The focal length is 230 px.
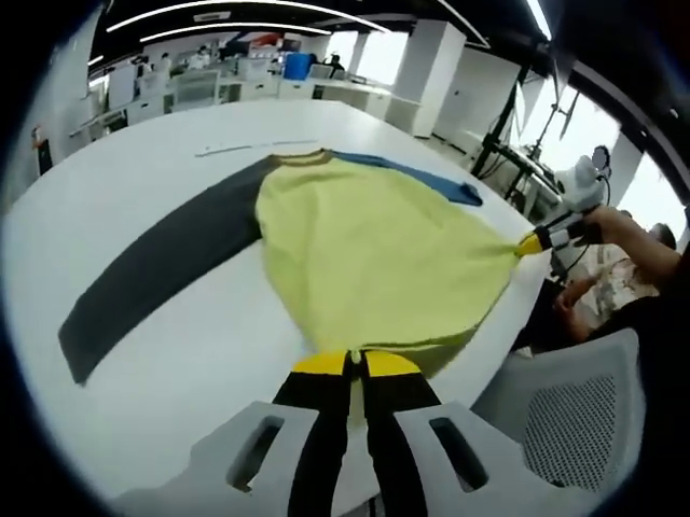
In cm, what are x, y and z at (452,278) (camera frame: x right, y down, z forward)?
(12.1, 3.1, 26.7)

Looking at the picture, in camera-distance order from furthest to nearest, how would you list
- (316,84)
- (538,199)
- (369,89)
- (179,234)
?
(369,89), (316,84), (538,199), (179,234)

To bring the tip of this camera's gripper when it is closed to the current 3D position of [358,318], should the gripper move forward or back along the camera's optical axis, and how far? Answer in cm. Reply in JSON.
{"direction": "forward", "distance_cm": 7.5}

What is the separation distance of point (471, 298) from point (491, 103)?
202.18 inches

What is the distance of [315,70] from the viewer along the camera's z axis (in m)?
2.933

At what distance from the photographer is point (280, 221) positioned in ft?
0.880

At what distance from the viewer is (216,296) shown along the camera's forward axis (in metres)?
0.183

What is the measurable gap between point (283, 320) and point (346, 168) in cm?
31.4

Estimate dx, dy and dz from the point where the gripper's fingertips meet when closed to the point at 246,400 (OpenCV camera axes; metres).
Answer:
(-0.079, 0.060, 0.007)

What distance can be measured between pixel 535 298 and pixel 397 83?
4843mm

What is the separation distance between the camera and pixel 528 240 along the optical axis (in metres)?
0.289

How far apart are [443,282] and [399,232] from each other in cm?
9.4

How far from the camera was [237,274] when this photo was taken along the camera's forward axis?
20.7 cm

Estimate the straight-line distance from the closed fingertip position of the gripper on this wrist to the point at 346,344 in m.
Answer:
0.058

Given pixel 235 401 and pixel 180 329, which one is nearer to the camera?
pixel 235 401

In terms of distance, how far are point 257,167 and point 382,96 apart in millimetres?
3091

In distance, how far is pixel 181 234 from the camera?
21.8 cm

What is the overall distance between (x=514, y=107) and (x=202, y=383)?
3.284 feet

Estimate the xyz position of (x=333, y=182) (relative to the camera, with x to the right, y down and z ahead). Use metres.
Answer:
(-0.035, -0.117, 0.365)

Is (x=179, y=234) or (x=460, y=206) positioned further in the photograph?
(x=460, y=206)

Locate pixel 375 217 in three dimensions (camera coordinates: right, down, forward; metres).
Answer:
(0.029, -0.052, 0.321)

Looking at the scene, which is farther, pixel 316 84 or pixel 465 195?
pixel 316 84

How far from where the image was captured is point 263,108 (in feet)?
2.238

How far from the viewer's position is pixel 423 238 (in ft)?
1.022

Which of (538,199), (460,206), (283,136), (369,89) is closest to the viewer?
(460,206)

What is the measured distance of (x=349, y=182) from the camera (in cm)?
37.8

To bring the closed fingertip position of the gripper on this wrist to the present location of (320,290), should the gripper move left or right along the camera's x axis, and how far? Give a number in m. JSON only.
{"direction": "left", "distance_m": 0.030}
